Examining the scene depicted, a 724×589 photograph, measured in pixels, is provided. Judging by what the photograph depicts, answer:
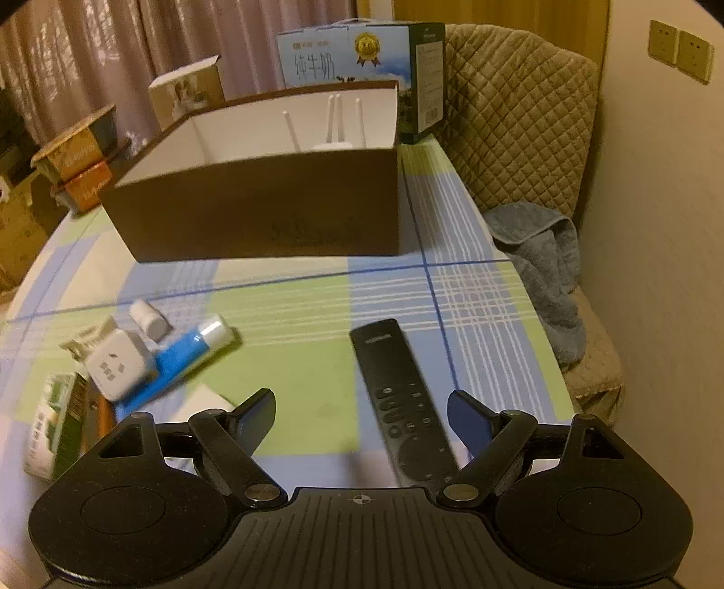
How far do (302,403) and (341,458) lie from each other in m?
0.055

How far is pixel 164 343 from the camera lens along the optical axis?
0.303 metres

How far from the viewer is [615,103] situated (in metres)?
0.530

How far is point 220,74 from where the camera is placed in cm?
46.2

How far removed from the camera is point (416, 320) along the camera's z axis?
290 millimetres

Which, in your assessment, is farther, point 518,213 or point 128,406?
point 518,213

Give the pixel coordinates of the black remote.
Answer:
(397, 403)

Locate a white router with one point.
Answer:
(332,144)

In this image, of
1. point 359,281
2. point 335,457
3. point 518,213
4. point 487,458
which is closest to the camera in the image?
point 487,458

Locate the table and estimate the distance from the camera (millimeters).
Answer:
(316, 308), 312 millimeters

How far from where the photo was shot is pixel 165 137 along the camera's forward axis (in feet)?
1.311

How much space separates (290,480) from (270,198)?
0.243m

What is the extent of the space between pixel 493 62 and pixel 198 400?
2.308ft

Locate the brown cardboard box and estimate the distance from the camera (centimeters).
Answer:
(253, 213), 31.4 centimeters

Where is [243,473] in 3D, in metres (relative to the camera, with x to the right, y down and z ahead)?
(-0.025, 0.034, 0.063)

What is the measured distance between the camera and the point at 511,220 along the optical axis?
0.654m

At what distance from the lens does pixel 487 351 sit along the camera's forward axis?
0.857ft

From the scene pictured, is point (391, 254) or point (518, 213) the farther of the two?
point (518, 213)

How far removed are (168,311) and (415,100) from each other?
463 mm

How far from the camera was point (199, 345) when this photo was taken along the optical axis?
0.876ft

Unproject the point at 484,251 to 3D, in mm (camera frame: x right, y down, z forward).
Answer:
(129, -64, 335)
